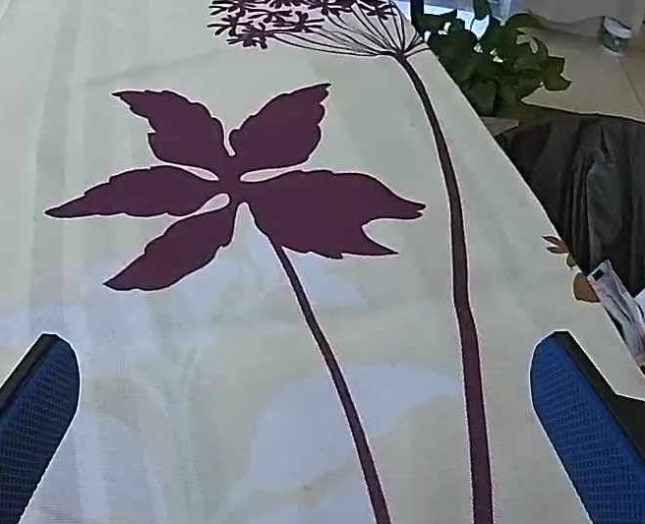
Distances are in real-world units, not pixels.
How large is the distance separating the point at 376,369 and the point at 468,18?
112.2 centimetres

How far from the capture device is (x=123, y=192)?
22.3cm

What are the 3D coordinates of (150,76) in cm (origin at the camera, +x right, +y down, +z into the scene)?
(-8.3, -8.8, 27.4)

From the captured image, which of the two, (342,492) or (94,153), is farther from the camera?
(94,153)

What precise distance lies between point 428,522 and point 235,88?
20.0 centimetres

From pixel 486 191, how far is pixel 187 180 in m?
0.117

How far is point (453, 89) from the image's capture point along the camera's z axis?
28.0 centimetres

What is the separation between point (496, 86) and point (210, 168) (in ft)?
2.818

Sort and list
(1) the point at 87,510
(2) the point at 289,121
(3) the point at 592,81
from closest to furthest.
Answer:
(1) the point at 87,510 → (2) the point at 289,121 → (3) the point at 592,81

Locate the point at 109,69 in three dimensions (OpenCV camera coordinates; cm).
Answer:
(-10.6, -9.4, 27.6)

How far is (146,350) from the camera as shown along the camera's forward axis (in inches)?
7.12

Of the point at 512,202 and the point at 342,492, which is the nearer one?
the point at 342,492

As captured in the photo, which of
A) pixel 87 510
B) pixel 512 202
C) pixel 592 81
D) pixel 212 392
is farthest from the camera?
pixel 592 81

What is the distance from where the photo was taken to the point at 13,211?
21.2 cm

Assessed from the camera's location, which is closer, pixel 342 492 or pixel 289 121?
pixel 342 492

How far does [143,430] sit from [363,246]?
95 millimetres

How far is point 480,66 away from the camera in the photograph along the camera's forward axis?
98.1 centimetres

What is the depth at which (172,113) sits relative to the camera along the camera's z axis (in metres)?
0.255

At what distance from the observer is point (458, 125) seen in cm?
26.1

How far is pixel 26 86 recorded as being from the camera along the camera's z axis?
26.5cm

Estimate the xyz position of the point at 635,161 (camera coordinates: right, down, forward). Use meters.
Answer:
(0.228, -0.066, 0.394)

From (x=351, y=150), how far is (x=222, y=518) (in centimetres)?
14.9

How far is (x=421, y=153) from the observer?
24.1cm
